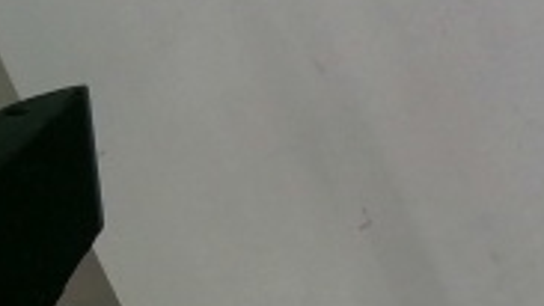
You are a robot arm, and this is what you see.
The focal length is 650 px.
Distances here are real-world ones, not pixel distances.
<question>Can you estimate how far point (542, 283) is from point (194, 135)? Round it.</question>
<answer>15 cm</answer>
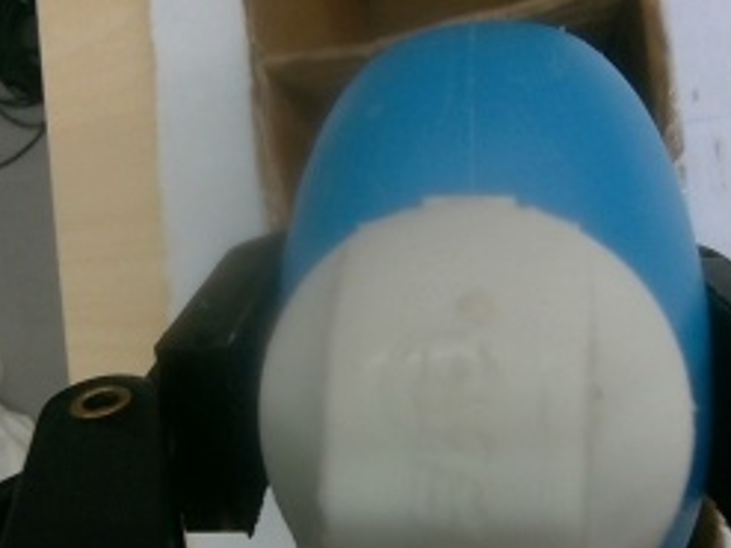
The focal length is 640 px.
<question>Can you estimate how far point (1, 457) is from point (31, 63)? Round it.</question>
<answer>68 cm</answer>
